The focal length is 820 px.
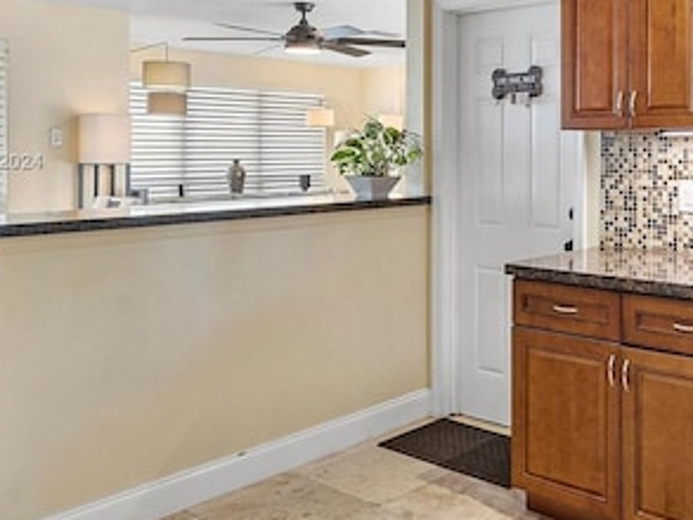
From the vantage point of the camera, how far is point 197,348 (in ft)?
11.3

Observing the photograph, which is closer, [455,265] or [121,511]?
[121,511]

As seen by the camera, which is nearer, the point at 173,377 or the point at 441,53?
the point at 173,377

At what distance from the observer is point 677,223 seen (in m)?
3.21

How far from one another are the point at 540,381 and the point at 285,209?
1350 mm

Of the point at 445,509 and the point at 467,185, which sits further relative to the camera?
the point at 467,185

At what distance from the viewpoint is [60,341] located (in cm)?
307

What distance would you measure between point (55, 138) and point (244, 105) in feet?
9.81

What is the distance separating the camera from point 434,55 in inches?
162

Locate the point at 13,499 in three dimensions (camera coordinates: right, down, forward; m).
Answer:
(-1.05, 0.76, 3.04)

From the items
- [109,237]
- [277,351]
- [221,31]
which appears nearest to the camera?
[109,237]

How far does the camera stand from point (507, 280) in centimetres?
406

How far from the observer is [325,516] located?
329 centimetres

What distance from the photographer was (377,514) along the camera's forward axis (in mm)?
3276

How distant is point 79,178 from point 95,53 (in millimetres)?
971

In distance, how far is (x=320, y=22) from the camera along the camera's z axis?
693 cm

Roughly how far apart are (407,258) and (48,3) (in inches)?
149

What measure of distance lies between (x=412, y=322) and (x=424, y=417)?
49cm

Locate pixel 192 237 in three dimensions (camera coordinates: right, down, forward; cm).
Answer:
(-58, -10, 338)

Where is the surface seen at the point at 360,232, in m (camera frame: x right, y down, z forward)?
(0.08, -0.14, 3.99)

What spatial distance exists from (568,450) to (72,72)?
5.06 metres

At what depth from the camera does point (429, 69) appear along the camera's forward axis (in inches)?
164

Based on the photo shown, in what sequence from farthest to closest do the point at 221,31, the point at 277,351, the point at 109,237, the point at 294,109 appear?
the point at 294,109 > the point at 221,31 > the point at 277,351 > the point at 109,237
